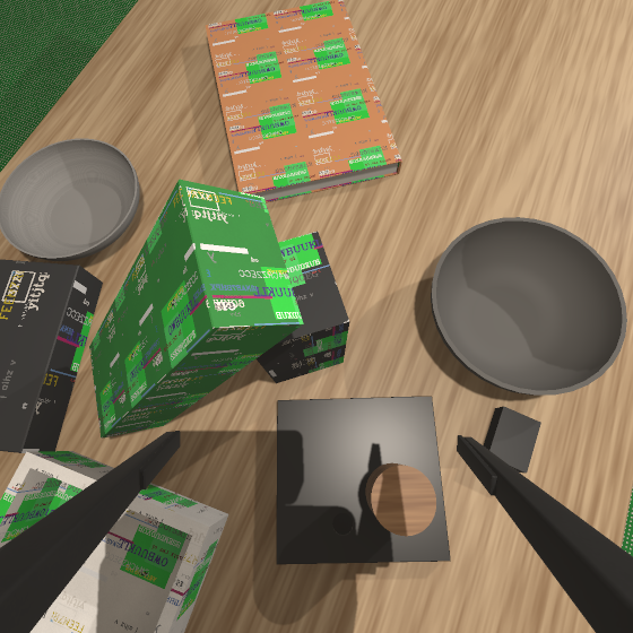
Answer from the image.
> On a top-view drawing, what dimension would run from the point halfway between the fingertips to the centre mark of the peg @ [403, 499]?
~55 mm
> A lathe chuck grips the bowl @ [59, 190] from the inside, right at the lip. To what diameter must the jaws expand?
~109 mm
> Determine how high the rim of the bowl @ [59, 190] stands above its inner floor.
~26 mm
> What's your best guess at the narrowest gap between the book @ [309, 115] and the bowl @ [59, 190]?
~78 mm
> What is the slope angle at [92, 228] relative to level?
~0 deg
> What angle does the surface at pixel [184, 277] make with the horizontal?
~50 deg
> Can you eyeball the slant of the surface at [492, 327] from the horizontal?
~0 deg
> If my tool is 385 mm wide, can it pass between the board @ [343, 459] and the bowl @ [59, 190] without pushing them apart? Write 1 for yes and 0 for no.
0
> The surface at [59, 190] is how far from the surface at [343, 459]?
~330 mm
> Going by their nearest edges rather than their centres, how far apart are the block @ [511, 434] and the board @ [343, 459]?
~31 mm
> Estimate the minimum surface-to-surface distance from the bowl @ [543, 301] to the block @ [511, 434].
~14 mm
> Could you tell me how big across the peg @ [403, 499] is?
~37 mm
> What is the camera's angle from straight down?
~18 deg
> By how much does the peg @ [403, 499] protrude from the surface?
~37 mm
